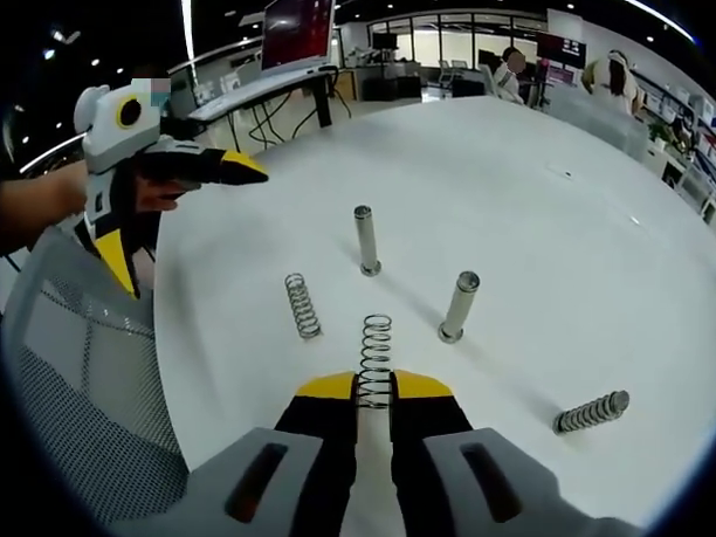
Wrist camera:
Of the spring at (378, 341) and the desk at (508, 201), the shallower in depth is the spring.
Of pixel (377, 101) and the upright pin at (458, 305), the shallower in depth is the upright pin at (458, 305).
Of pixel (482, 454) and pixel (456, 310), the shallower in depth is pixel (482, 454).
Of pixel (489, 352) and pixel (570, 194), the shallower in depth is pixel (489, 352).
The real-world distance between the desk at (508, 201) and the upright pin at (458, 305) is approximately 196 millimetres.
The range from the camera to pixel (273, 350) is 164 millimetres.
